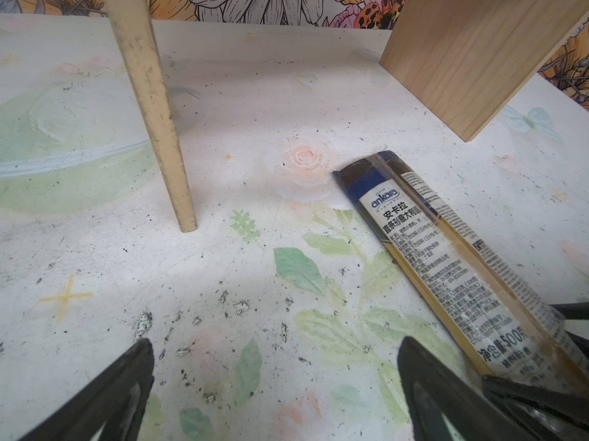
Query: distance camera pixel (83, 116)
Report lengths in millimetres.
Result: Close to 255 millimetres.
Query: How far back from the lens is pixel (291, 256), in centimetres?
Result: About 22.1 centimetres from the camera.
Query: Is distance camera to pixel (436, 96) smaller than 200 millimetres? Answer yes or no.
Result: no
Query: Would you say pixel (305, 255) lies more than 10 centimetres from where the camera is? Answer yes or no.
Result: yes
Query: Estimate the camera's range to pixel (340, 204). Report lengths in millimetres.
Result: Somewhere near 263 millimetres.
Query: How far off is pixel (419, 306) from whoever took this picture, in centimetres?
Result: The depth is 22.3 centimetres.
